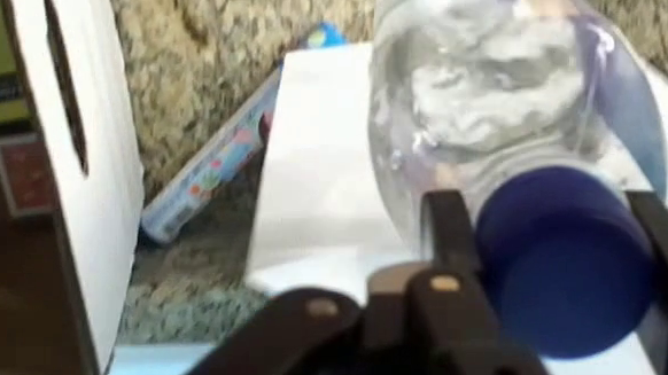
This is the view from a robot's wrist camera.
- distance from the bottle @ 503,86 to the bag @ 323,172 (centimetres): 27.1
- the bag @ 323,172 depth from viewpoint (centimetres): 45.7
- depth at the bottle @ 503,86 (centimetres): 19.0
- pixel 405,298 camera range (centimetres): 12.8
